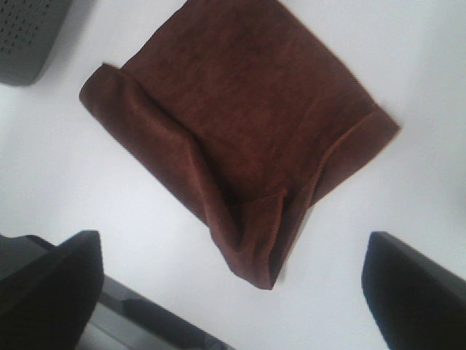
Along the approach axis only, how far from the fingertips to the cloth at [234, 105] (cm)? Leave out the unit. 28.5
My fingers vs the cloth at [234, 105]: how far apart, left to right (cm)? right by 0.7
